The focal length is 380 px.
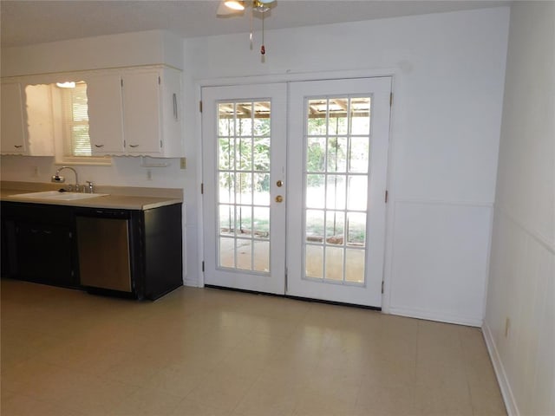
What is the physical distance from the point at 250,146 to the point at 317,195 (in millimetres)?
771

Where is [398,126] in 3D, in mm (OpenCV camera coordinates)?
(959, -649, 3035)

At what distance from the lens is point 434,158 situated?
2975 mm

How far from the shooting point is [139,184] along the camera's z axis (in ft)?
13.0

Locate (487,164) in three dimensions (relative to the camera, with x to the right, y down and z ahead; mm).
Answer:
(1572, -327, 2863)

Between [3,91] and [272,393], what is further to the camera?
[3,91]

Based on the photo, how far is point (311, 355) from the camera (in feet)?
8.43

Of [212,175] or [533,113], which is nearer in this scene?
[533,113]

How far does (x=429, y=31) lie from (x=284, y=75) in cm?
118

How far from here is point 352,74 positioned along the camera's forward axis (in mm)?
3104

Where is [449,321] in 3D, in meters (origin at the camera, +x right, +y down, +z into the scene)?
(1.38, 0.91, 3.07)

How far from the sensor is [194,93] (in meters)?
3.61

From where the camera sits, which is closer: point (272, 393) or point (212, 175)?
point (272, 393)

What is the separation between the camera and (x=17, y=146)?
4137mm

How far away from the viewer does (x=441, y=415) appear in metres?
1.99

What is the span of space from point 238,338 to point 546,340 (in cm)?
190

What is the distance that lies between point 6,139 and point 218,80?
2.55 meters

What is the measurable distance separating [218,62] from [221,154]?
83cm

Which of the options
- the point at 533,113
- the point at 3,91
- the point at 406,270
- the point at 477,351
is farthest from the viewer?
the point at 3,91

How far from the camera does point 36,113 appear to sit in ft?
13.5

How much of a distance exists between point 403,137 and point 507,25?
102 centimetres

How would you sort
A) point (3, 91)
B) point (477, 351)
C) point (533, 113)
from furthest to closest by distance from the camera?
point (3, 91) → point (477, 351) → point (533, 113)

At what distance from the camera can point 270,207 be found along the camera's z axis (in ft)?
11.5
